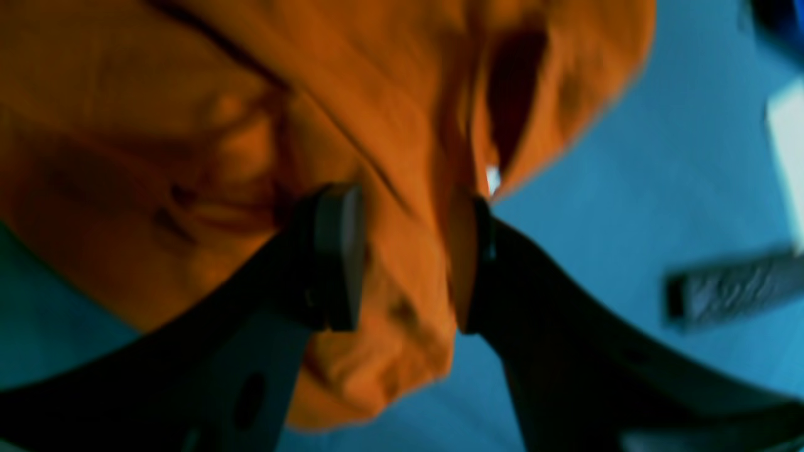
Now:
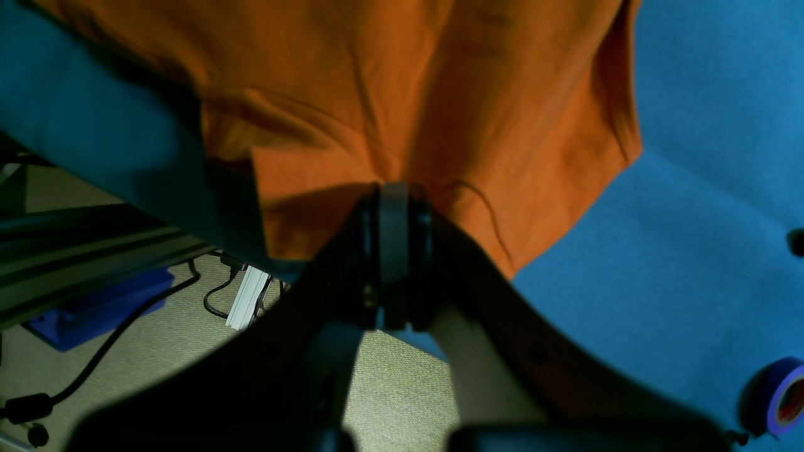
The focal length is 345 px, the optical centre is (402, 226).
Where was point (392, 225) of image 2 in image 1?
moved
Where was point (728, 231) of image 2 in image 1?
out of view
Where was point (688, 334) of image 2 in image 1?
out of view
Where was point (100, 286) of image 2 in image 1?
out of view
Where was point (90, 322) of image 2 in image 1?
out of view
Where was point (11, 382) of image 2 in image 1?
out of view
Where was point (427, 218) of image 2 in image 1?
on the gripper
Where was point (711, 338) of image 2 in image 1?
out of view
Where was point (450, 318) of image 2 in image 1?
on the gripper
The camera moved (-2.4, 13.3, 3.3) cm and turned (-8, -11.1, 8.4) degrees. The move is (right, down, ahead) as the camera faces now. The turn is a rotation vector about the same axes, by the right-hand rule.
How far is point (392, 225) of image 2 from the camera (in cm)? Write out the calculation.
Match in image 1: it moved, so can't triangulate
Depth ≈ 9.3 cm
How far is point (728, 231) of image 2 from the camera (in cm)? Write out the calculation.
Match in image 1: out of view, so can't triangulate
Depth ≈ 20.2 cm
